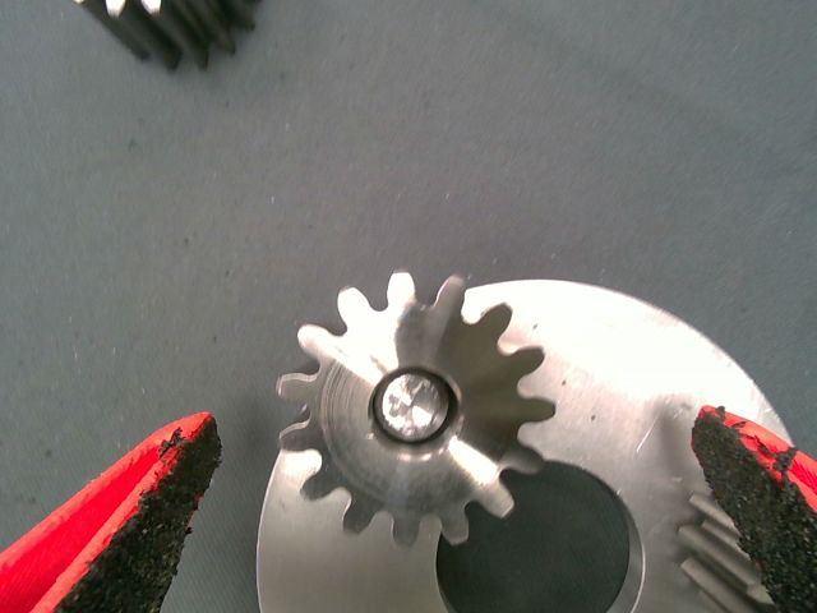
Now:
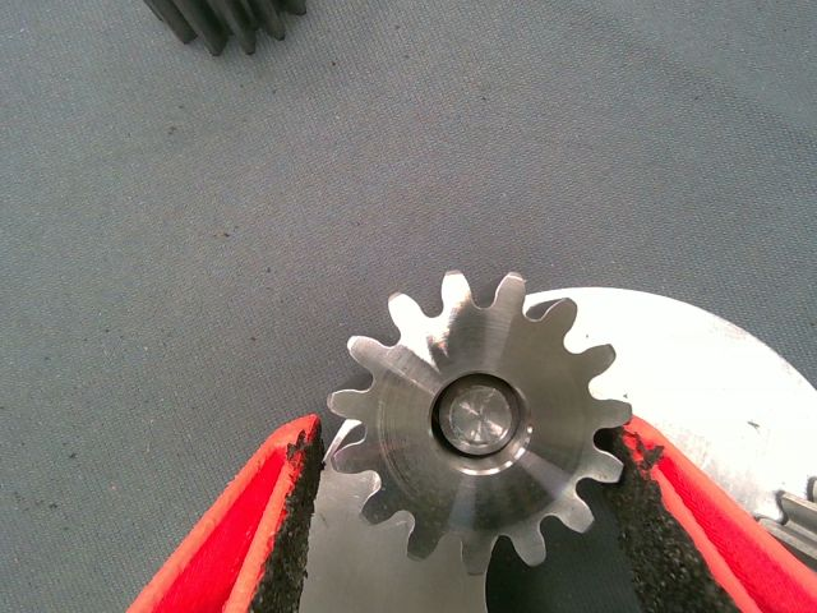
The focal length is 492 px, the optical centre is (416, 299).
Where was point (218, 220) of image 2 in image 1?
[178, 227]
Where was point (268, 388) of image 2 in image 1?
[230, 384]
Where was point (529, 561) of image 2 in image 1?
[453, 540]
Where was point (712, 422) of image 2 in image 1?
[647, 404]
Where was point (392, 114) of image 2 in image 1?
[339, 121]
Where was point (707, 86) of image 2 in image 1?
[640, 85]
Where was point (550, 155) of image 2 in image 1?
[491, 155]
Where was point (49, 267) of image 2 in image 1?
[20, 276]
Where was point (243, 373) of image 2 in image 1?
[206, 371]
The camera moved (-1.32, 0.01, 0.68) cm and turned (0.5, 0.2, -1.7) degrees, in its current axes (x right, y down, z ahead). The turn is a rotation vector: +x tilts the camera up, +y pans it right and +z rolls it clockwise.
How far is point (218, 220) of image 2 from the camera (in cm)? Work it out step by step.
In image 1: (178, 227)
Lens distortion: small
Corrected for the turn = (178, 227) rotated by (-0.5, -0.2, 1.7) degrees = (178, 224)
Parallax in x = 178 - 218 = -40 px
Pixels from centre = 178 - 416 = -238 px
Depth = (focal length × move right - pixels from centre × move ahead) / parallax = (492 × (-1.32) - (-238) × 0.68) / (-40) = (-649.44 - (-161.84)) / (-40) = -487.6 / (-40) = 12.2 cm
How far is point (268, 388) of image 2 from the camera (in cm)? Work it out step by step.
In image 1: (230, 384)
Lens distortion: small
Corrected for the turn = (230, 384) rotated by (-0.5, -0.2, 1.7) degrees = (225, 383)
Parallax in x = 225 - 268 = -43 px
Pixels from centre = 225 - 416 = -191 px
Depth = (focal length × move right - pixels from centre × move ahead) / parallax = (492 × (-1.32) - (-191) × 0.68) / (-43) = (-649.44 - (-129.88)) / (-43) = -519.56 / (-43) = 12.1 cm
